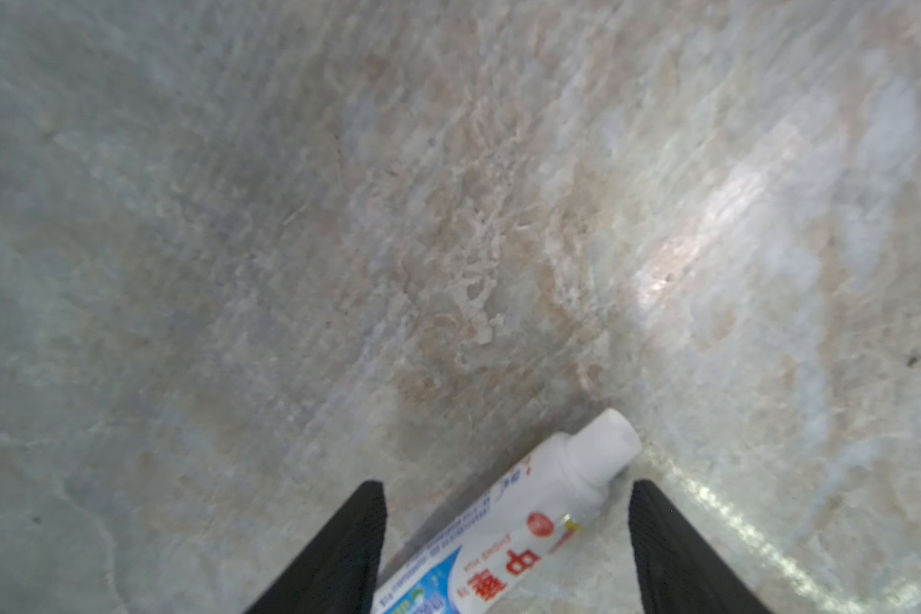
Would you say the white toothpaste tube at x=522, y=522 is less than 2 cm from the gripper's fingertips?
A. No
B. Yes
B
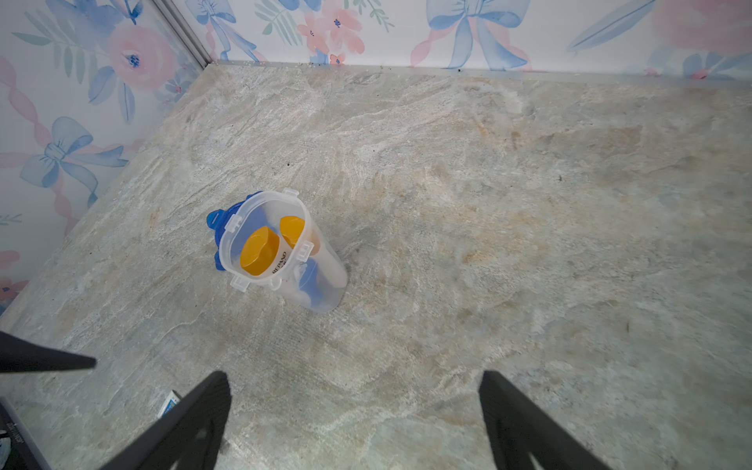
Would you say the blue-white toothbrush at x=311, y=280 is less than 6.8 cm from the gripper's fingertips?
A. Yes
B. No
B
